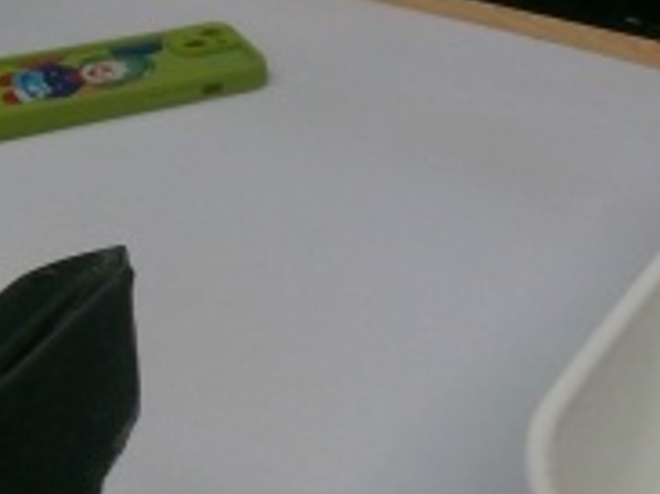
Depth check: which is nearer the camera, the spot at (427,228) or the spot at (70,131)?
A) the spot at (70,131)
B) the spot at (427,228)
B
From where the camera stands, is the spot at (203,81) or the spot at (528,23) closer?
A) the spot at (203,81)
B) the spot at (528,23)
A
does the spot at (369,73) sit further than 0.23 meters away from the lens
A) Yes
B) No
A
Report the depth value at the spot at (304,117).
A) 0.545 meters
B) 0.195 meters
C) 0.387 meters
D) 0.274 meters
C
